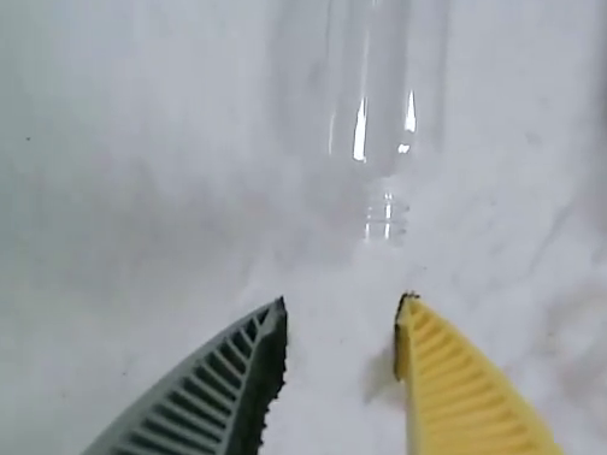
Query: Say how far the point at (x=365, y=163) is from the point at (x=269, y=25). Answer in inches.
Result: I'd say 2.5 inches.
Query: How far does the camera sit from the point at (x=483, y=204)? Answer in inches.
Result: Roughly 7.8 inches from the viewpoint.
Query: Please compute the straight-line distance between the point at (x=481, y=1) and the point at (x=171, y=391). Answer in inches.
Result: About 7.4 inches.
Query: Let me know the depth of the point at (x=365, y=163). Answer in inches.
Result: About 7.8 inches from the camera.
